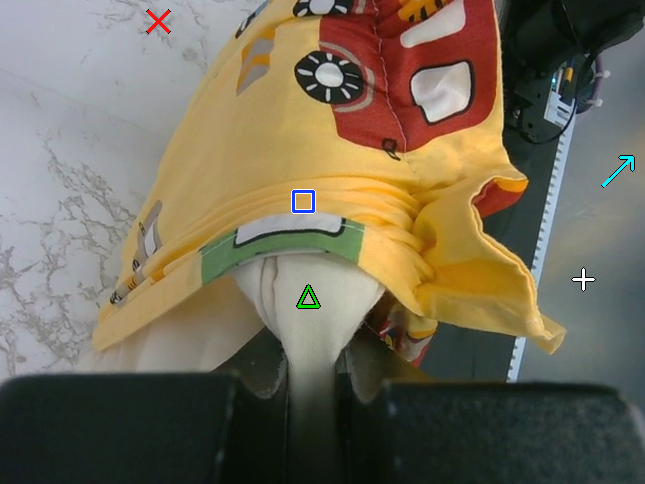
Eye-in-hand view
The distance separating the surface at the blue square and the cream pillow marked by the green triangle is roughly 2.3 centimeters.
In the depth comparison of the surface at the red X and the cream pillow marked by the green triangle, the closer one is the cream pillow marked by the green triangle.
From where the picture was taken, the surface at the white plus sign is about 46.0 centimeters away.
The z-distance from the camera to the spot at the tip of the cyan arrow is 50.4 centimeters.
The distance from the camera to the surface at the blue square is 10.1 centimeters.
